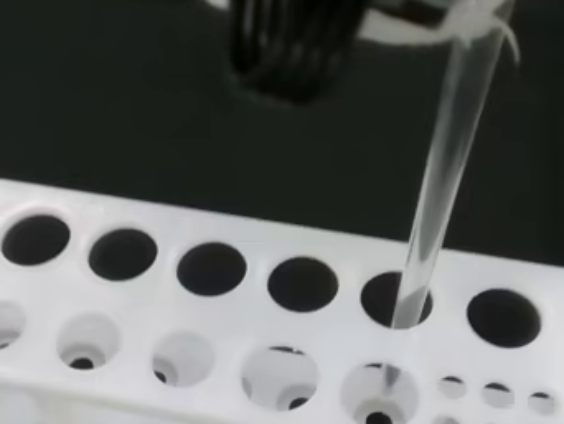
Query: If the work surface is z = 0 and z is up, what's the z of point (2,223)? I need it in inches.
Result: 3.5
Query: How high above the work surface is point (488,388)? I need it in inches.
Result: 3.3
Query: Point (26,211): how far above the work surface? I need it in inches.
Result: 3.5
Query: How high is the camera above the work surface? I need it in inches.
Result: 13.7
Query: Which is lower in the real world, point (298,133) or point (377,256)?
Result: point (298,133)
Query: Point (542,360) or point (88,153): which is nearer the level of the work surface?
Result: point (88,153)
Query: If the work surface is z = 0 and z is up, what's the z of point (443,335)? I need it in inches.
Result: 3.5
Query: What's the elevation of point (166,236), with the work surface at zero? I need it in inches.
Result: 3.4
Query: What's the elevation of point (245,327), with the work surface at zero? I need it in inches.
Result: 3.5
